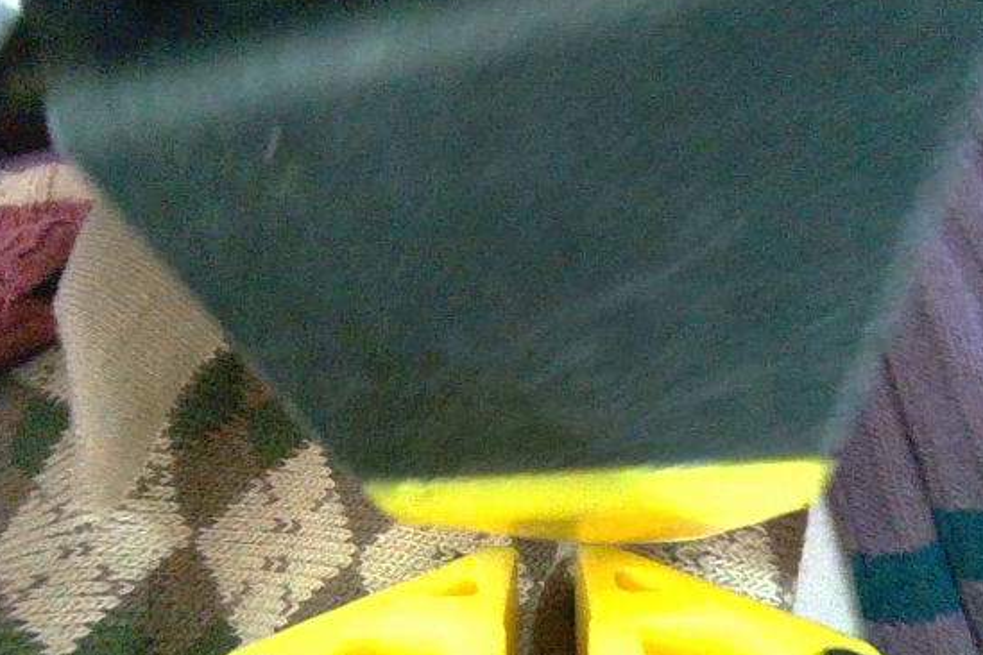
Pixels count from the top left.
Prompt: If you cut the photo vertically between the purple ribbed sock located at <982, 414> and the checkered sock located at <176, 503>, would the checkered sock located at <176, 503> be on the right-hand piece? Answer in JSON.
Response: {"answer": "no"}

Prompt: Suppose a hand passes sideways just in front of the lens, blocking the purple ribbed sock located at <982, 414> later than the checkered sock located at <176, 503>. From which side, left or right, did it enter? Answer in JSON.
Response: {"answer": "left"}

